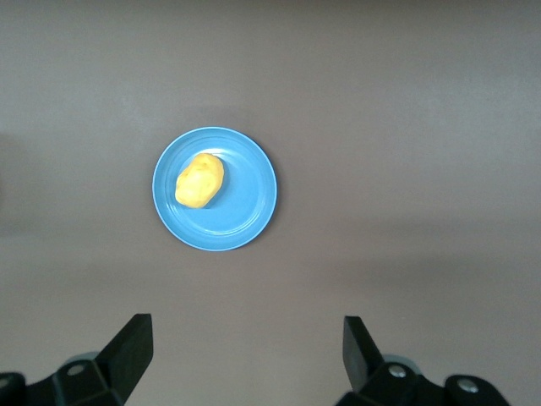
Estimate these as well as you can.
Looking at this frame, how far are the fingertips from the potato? roughly 13.8 inches
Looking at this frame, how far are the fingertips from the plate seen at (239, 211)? Distance is 15.0 inches.
